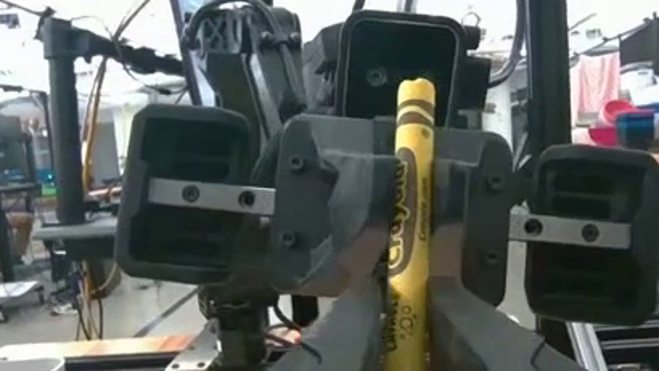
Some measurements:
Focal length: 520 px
Operator: What is the depth value of the yellow crayon seen at [404, 259]?
Robot: 0.099 m.
Operator: How much farther into the scene does the spot at pixel [203, 344] lie than the spot at pixel [132, 246]?
Robot: 0.475 m.
Operator: Depth estimate for the spot at pixel [68, 346], please.
Robot: 0.744 m.
